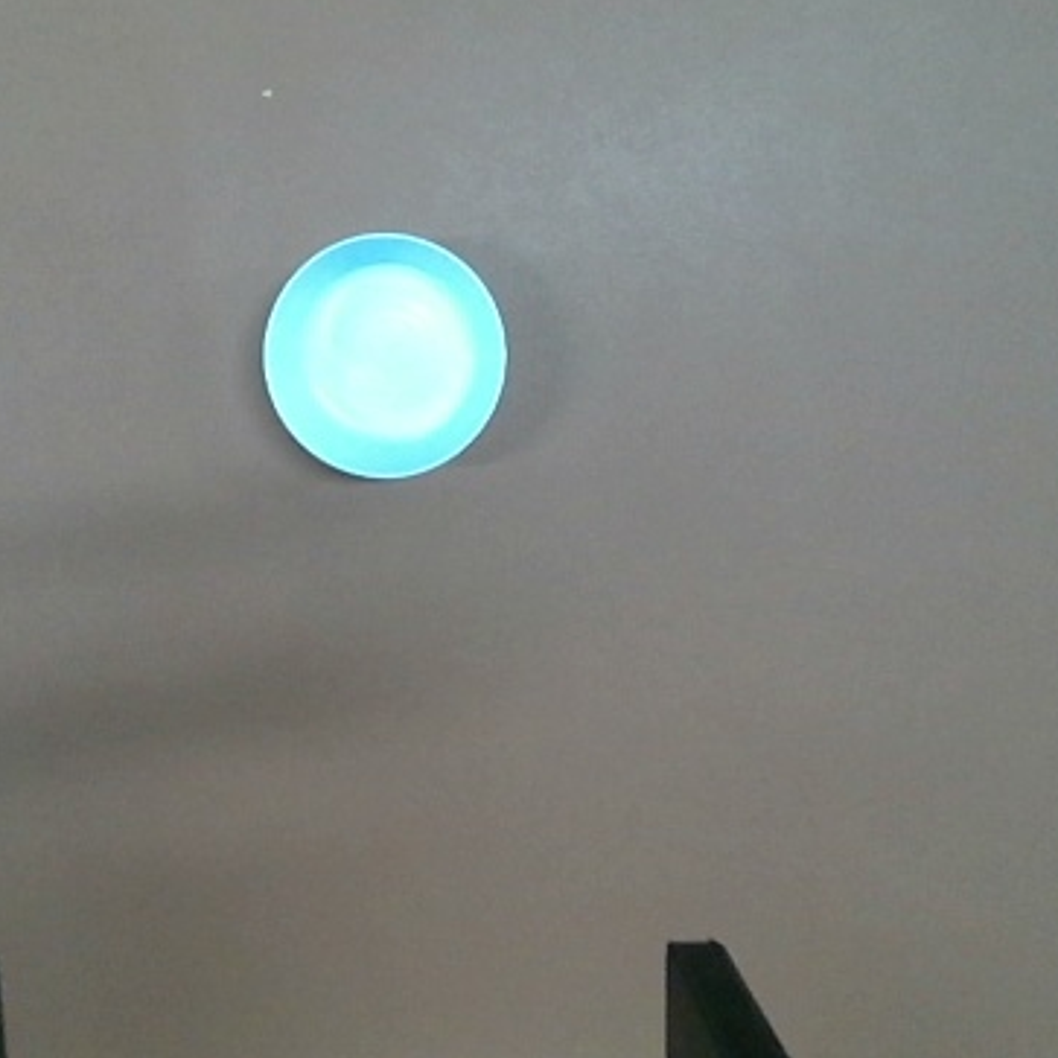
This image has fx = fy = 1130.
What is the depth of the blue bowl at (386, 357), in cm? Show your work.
Actual size: about 12.7 cm
Edges: (260, 357), (508, 357)
Size in the image = 508 - 260 = 248 px
Distance = focal length * actual size / size in the image = 1130 * 12.7 / 248 = 57.9 cm
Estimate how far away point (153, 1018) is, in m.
0.688
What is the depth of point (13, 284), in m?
0.602
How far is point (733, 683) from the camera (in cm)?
63.4
